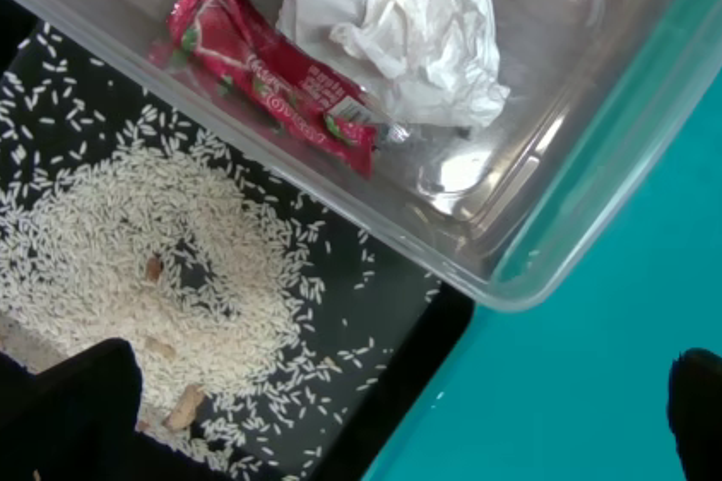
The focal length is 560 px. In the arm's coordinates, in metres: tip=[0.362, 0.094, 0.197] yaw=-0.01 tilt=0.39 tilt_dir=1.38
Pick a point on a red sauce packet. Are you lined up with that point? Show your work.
Red sauce packet: at (221, 29)
Going straight down, the gripper lands at: (382, 251)
Offset right in the picture: about -0.072 m
Offset up in the picture: about 0.086 m
Picture right, in the arm's axes = (cos(yaw), sin(yaw)) = (cos(-0.01), sin(-0.01)) = (1.000, -0.010)
Picture up, in the arm's axes = (-sin(yaw), cos(yaw)) = (0.010, 1.000)
Move = offset right * picture right + offset up * picture up = -0.072 * (1.000, -0.010) + 0.086 * (0.010, 1.000) = (-0.071, 0.087) m
Target = tip + move = (0.362, 0.094) + (-0.071, 0.087) = (0.291, 0.181) m
Distance to move = sqrt((-0.071)^2 + 0.087^2) = 0.112 m
Lined up (within 0.02 m)? 0.112 >= 0.02, so no
